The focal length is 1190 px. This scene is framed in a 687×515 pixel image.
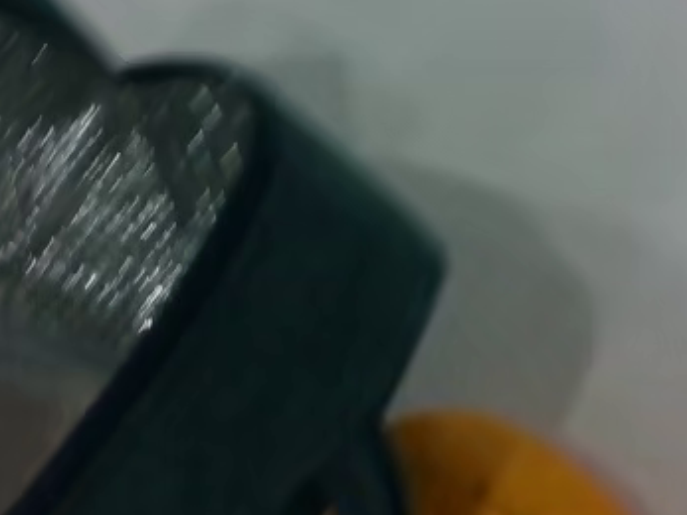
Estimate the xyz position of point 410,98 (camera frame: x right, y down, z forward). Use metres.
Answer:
(0.021, -0.051, 0.379)

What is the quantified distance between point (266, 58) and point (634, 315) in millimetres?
157

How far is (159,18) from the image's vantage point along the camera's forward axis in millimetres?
428

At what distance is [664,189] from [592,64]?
0.165 feet

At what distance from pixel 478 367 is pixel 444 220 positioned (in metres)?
0.049

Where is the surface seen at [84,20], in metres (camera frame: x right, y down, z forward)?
(-0.095, -0.087, 0.438)

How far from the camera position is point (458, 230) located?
0.350m

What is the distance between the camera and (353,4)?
0.406 metres

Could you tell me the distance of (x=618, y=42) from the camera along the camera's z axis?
1.198 ft

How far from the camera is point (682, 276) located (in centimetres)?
32.3

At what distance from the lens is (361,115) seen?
15.03 inches

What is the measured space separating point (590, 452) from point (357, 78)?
148mm

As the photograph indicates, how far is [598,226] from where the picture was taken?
0.337m

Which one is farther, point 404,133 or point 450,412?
point 404,133

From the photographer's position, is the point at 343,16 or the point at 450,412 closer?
the point at 450,412

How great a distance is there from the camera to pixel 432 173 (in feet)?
1.191

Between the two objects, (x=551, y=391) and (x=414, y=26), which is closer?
(x=551, y=391)

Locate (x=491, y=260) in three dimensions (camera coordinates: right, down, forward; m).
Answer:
(0.042, 0.001, 0.342)

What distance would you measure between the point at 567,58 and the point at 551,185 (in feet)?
0.150

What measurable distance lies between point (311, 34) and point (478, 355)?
0.136 metres

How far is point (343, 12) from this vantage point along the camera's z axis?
0.405 metres
